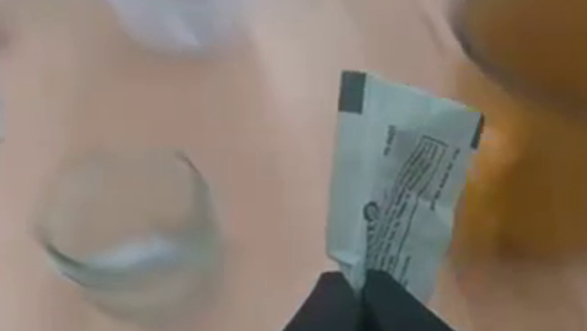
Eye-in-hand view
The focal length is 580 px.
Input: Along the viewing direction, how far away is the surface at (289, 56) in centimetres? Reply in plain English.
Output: Maybe 37.8 cm.
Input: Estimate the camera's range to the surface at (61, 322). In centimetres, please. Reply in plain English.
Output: Roughly 25.0 cm.
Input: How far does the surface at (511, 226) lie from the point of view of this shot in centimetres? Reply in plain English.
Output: The camera is 24.4 cm from the surface at (511, 226).
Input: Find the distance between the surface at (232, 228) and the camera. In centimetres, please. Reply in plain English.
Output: Close to 28.3 cm.
